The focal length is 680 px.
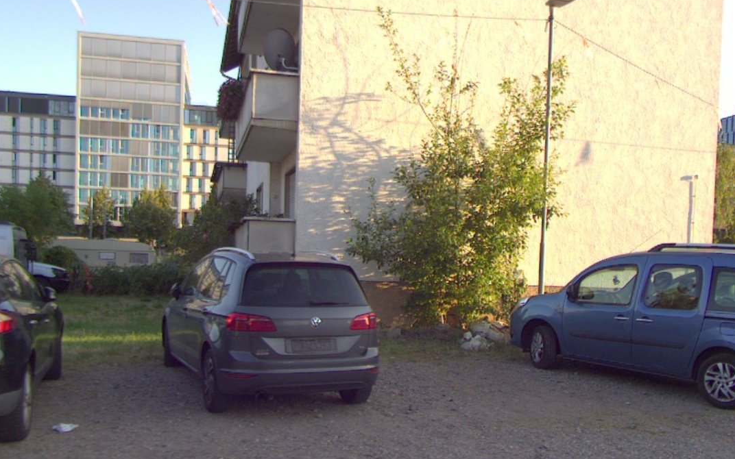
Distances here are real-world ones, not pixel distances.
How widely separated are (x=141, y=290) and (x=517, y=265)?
1623 cm

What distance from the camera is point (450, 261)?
41.6 feet

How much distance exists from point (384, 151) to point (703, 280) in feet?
23.6

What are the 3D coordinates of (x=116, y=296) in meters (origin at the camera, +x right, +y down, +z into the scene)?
(-8.16, 2.08, 21.72)

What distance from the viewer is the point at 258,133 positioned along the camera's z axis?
14.8 metres

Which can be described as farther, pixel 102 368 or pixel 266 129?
pixel 266 129

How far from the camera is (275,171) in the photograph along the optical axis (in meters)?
18.3

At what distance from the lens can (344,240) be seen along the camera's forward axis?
540 inches

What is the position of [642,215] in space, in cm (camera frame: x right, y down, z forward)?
(624, -30, 1554)

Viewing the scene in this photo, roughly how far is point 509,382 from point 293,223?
627cm

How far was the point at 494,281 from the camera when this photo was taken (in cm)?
1443

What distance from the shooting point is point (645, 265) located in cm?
894

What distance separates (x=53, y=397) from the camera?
21.8 ft

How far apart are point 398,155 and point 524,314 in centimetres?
497

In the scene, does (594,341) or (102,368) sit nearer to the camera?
(102,368)

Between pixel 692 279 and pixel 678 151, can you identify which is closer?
pixel 692 279

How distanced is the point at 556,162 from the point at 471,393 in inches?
337

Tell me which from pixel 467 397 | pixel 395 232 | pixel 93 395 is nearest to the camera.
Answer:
pixel 93 395

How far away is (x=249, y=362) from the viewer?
20.0 feet

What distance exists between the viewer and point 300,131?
13.5 metres

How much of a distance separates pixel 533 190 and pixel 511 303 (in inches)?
80.6

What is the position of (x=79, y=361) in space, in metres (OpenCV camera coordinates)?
(-3.79, 1.66, 8.71)

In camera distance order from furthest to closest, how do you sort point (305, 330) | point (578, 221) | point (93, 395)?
1. point (578, 221)
2. point (93, 395)
3. point (305, 330)
